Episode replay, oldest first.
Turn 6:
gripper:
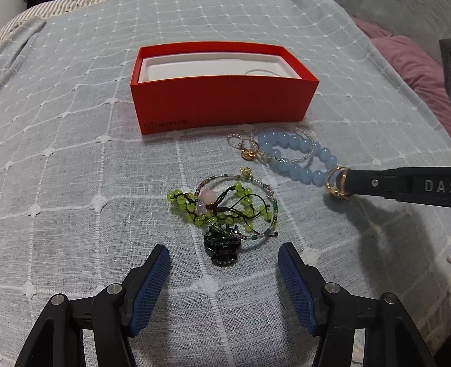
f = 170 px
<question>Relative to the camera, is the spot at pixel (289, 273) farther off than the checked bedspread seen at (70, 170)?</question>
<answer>no</answer>
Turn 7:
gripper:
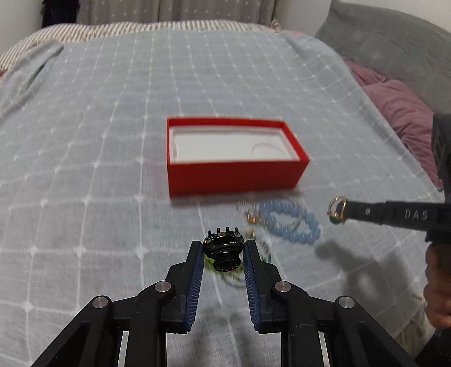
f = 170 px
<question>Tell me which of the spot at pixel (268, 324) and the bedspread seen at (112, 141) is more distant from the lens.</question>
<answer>the bedspread seen at (112, 141)</answer>
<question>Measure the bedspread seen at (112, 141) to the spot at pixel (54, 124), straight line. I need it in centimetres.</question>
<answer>about 21cm</answer>
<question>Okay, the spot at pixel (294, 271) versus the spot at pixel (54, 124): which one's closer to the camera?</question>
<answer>the spot at pixel (294, 271)</answer>
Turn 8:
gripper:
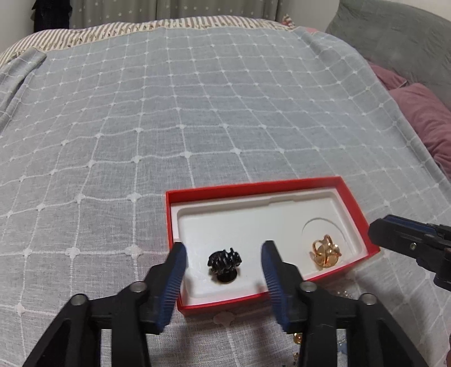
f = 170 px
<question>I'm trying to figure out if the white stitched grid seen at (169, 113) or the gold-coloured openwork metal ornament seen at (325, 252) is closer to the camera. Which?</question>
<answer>the gold-coloured openwork metal ornament</answer>
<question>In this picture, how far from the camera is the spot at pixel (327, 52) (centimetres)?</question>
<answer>about 53cm</answer>
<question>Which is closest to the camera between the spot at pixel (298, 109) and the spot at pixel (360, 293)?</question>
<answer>the spot at pixel (360, 293)</answer>
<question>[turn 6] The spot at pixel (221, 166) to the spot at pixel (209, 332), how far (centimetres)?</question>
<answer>about 12cm</answer>
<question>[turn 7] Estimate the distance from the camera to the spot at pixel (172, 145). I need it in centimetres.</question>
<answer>about 25cm</answer>
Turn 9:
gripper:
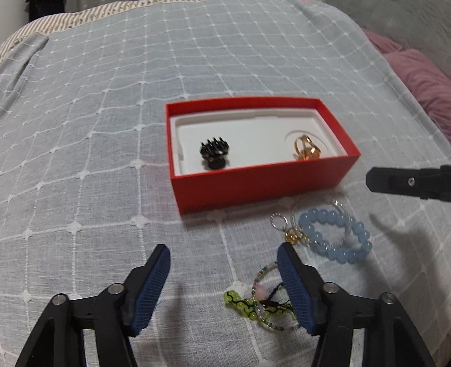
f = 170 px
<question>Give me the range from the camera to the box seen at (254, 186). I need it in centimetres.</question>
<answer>about 17cm</answer>
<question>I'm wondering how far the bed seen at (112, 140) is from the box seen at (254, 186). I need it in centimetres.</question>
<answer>about 19cm</answer>
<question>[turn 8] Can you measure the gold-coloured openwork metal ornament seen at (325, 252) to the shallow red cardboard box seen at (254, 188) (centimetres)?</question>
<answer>about 8cm</answer>
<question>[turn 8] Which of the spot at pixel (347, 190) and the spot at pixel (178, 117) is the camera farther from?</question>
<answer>the spot at pixel (178, 117)</answer>
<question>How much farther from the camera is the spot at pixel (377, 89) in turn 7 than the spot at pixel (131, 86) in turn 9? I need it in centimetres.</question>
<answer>32cm</answer>
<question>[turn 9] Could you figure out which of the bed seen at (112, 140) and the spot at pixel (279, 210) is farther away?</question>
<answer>the bed seen at (112, 140)</answer>
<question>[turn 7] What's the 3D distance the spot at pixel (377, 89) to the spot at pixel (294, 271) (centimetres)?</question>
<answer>about 90cm</answer>
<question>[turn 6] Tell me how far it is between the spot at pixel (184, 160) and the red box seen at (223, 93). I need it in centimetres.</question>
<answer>about 7cm</answer>
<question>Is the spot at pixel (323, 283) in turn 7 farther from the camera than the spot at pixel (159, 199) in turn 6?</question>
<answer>yes</answer>
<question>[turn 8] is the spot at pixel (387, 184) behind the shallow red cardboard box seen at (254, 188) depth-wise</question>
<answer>yes</answer>
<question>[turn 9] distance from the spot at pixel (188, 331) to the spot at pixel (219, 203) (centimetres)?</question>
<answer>about 11cm</answer>
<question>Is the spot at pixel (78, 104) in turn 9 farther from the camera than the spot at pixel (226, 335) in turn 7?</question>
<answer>yes</answer>
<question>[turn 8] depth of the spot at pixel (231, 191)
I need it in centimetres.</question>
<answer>about 18cm</answer>
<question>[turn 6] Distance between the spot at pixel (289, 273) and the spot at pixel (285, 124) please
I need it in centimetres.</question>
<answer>about 17cm</answer>
